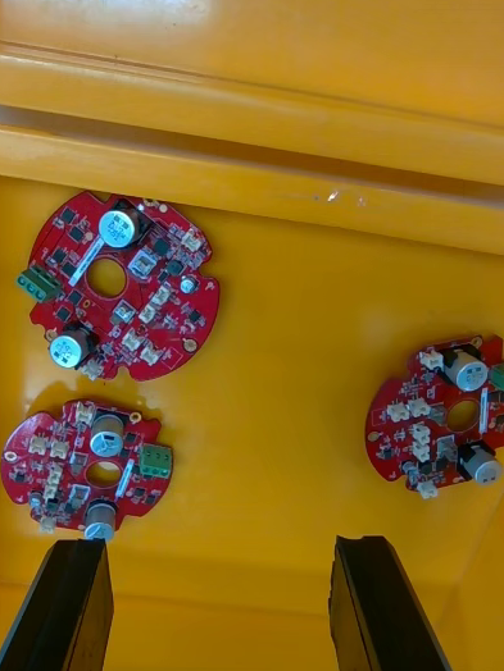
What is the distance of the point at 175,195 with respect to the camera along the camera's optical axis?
0.529 ft

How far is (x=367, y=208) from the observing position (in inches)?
6.53

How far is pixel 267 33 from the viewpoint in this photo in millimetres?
199

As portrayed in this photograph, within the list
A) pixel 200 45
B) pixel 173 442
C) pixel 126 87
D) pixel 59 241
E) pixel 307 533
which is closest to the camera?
pixel 126 87

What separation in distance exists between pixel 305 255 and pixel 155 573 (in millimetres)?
226

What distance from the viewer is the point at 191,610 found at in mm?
334

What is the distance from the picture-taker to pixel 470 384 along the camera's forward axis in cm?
24.2

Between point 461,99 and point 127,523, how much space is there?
0.285 m

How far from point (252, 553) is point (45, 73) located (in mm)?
284

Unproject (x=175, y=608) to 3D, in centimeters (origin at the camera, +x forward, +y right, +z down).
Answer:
(33.2, -5.1, 17.9)

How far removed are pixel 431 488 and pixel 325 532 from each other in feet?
0.238

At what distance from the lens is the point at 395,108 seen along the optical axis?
21.3 cm

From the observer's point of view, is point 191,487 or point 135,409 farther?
point 191,487

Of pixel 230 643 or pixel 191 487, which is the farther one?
pixel 230 643

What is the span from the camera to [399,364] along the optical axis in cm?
26.5

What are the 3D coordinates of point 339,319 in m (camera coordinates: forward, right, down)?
(0.252, 0.043, -0.008)

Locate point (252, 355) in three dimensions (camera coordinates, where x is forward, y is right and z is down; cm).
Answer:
(25.9, 0.0, 1.0)

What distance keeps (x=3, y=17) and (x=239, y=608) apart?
0.356 meters

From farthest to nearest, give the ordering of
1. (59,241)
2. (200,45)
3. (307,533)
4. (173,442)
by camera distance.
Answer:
(307,533) → (173,442) → (59,241) → (200,45)

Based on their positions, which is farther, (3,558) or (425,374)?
(3,558)

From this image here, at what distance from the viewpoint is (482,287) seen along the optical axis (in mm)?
249

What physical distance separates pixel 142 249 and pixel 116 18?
0.307 ft

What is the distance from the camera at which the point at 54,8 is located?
190 millimetres
